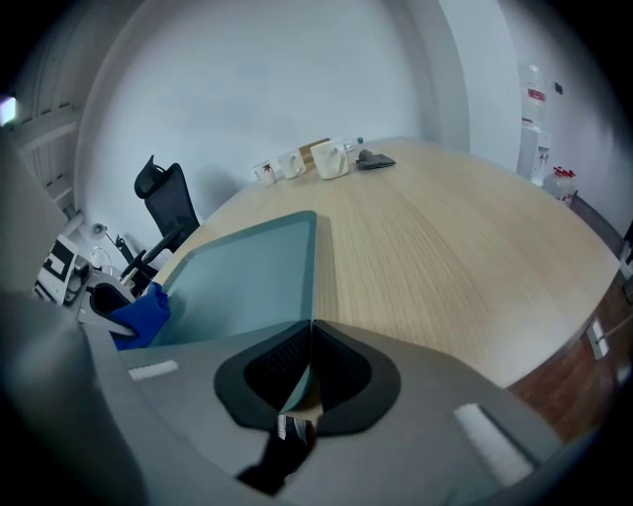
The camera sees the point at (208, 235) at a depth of 37.5 cm.
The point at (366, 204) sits 22.4 cm from the camera.
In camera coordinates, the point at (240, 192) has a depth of 72.8 cm.
